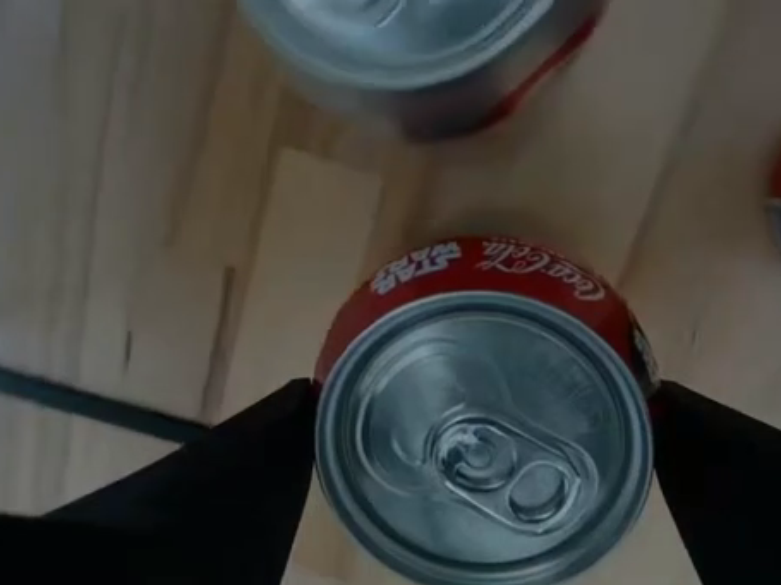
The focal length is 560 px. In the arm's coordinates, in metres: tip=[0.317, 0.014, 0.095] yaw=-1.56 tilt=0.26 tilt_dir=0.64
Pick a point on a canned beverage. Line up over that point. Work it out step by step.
Canned beverage: pixel (484, 369)
Spot straight below the gripper: (484, 410)
Gap right in the picture ≈ 0.001 m
Gap up in the picture ≈ 0.013 m
Picture right, in the arm's axes = (cos(yaw), sin(yaw)) = (cos(-1.56), sin(-1.56)) = (0.011, -1.000)
Picture up, in the arm's axes = (-sin(yaw), cos(yaw)) = (1.000, 0.011)
Move = gap right · picture right + gap up · picture up = 0.001 · (0.011, -1.000) + 0.013 · (1.000, 0.011) = (0.013, -0.001) m
Goal = tip + move = (0.317, 0.014) + (0.013, -0.001) = (0.330, 0.013) m
Length of the move = √(0.013² + (-0.001)²) = 0.013 m
Lined up already (within 0.02 m)? 0.013 < 0.02, so yes
